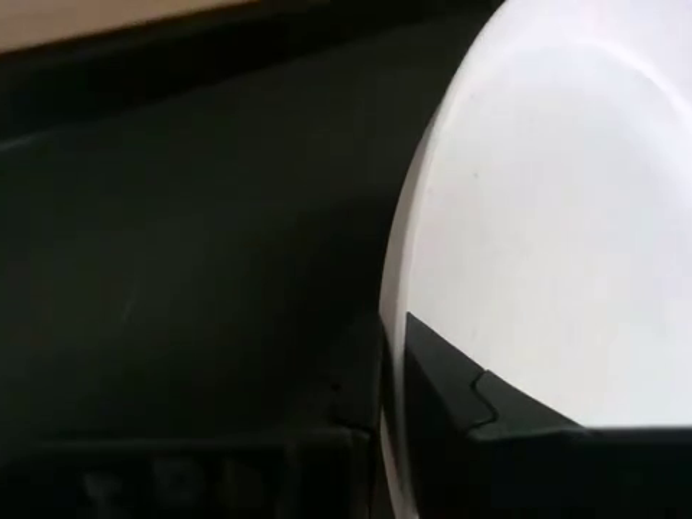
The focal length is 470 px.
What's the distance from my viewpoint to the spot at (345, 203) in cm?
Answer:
Roughly 22 cm.
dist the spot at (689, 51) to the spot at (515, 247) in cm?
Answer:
Roughly 12 cm.
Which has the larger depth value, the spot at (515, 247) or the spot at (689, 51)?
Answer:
The spot at (689, 51).
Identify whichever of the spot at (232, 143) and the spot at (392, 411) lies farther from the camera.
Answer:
The spot at (232, 143).
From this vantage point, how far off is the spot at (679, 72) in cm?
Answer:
Roughly 18 cm.
